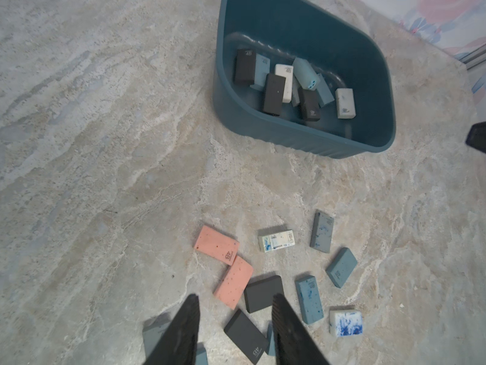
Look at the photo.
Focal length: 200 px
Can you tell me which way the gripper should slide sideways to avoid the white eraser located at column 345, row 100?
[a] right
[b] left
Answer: [b] left
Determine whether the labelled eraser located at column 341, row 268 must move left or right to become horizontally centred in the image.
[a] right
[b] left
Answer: [b] left
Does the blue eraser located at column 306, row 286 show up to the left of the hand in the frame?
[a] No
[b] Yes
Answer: [a] No
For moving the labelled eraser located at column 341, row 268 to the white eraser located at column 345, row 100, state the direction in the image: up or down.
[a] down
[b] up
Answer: [b] up
